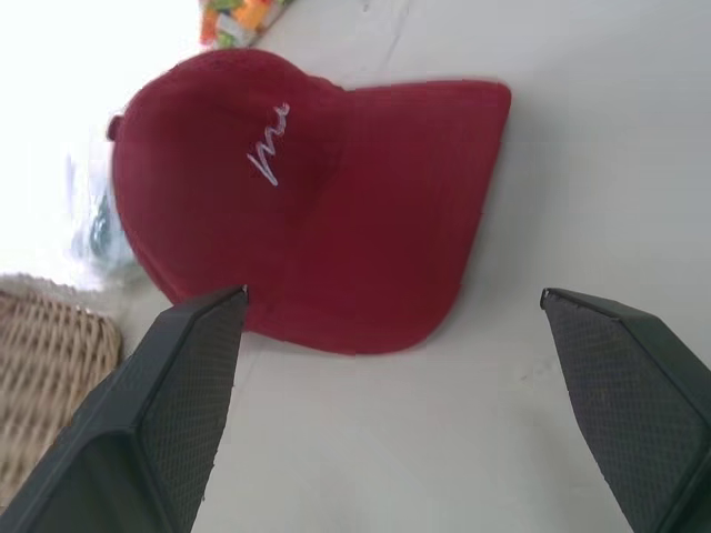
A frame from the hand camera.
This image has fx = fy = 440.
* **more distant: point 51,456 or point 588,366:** point 588,366
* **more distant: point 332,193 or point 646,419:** point 332,193
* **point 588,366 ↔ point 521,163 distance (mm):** 143
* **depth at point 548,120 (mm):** 203
